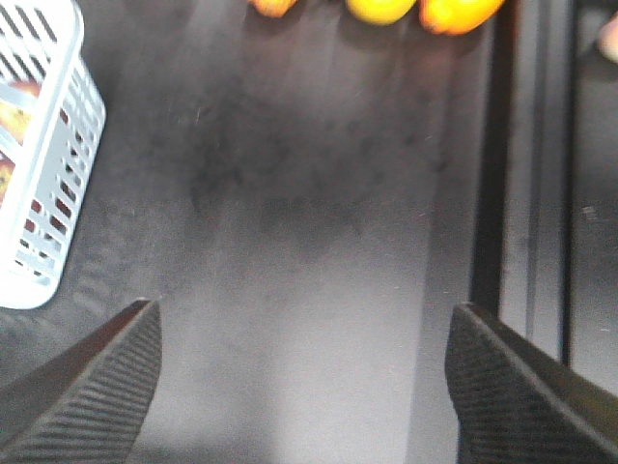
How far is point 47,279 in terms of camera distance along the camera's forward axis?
42.7cm

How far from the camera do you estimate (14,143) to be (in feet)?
1.406

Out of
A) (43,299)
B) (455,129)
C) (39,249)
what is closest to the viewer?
(39,249)

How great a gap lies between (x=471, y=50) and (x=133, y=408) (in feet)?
1.912

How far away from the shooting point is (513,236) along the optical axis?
0.433m

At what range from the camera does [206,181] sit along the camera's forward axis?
0.502 metres

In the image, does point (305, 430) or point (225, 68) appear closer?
point (305, 430)

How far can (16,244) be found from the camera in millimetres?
343

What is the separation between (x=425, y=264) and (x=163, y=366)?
0.267 m

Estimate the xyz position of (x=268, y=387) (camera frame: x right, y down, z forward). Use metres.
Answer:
(-0.037, 0.155, 0.440)

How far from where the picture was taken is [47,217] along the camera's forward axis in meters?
0.404

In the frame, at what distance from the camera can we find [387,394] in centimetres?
44.4

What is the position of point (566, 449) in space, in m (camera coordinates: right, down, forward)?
(0.035, 0.031, 0.065)

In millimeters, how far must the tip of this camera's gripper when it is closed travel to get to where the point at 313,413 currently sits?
347

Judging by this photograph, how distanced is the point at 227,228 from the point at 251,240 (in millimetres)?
27

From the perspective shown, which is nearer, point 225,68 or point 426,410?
point 426,410

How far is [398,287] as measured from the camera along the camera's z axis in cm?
47.7

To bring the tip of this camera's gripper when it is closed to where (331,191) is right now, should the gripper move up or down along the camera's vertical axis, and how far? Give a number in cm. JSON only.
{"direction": "up", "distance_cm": 5.6}

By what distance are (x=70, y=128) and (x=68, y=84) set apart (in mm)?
48

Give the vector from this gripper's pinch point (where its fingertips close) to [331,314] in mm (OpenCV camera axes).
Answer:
(21, 65, 344)

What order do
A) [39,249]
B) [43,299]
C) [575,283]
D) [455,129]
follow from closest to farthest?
1. [39,249]
2. [43,299]
3. [575,283]
4. [455,129]

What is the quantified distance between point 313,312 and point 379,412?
0.106m

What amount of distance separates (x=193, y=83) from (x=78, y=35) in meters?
0.167

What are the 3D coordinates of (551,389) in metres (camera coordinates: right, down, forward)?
(0.041, 0.029, 0.082)

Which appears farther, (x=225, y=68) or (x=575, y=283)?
(x=225, y=68)

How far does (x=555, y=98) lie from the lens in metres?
0.485

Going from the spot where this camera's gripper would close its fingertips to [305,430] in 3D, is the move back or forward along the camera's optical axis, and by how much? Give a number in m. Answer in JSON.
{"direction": "forward", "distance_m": 0.309}
